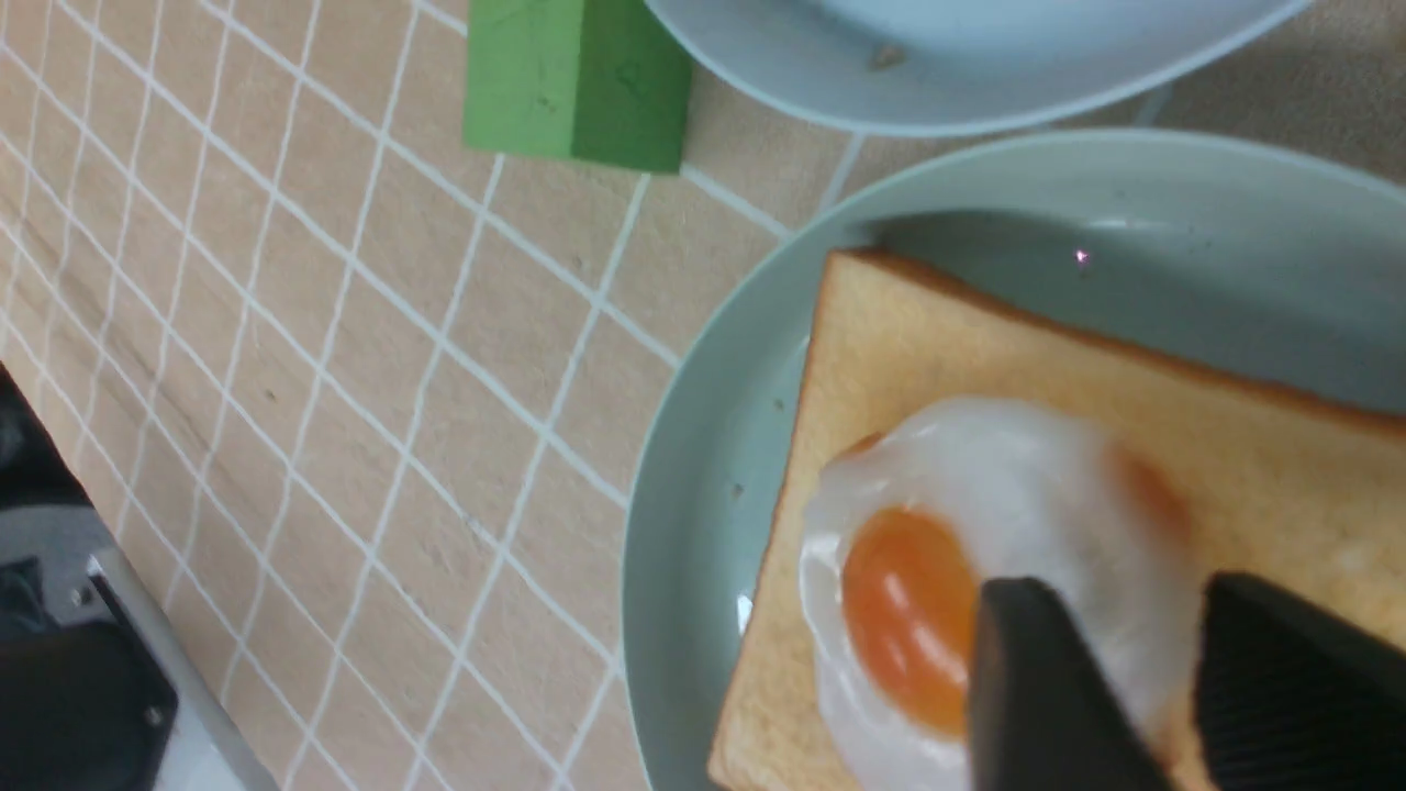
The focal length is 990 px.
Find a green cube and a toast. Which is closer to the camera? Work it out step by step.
Green cube: pixel (578, 64), depth ≈ 19.7 cm
Toast: pixel (1281, 463), depth ≈ 14.0 cm
Compare the depths: 14.0 < 19.7
Closer: toast
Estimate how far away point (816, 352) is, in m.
0.182
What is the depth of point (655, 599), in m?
0.222
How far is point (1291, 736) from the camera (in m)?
0.085
